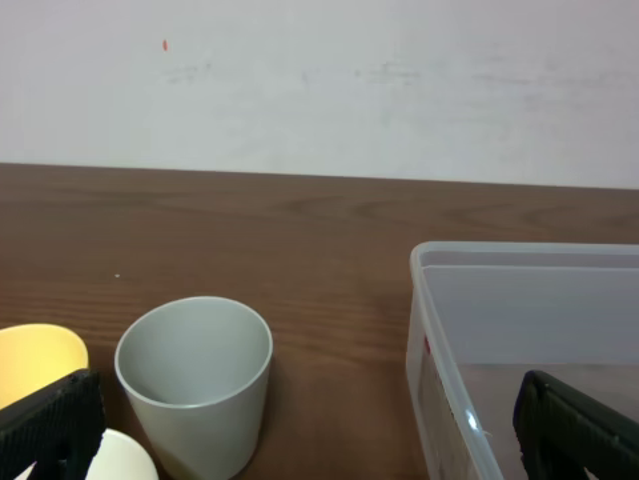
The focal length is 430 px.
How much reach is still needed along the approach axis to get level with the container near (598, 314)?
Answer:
7.5 inches.
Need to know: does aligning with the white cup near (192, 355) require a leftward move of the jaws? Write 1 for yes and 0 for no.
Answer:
1
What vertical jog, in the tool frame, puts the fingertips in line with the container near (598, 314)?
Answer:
Down: 4.6 inches.
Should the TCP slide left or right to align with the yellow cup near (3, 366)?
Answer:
Left.
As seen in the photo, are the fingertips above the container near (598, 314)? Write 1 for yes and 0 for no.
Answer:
0.
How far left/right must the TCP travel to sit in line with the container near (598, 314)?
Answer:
Right: 8.5 inches.
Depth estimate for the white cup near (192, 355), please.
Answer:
10.4 inches.
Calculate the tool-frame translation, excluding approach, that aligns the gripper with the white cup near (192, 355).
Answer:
Left: 2.7 inches and down: 4.2 inches.
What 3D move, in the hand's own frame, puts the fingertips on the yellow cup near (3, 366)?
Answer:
Left: 6.3 inches, down: 3.5 inches and forward: 4.1 inches.
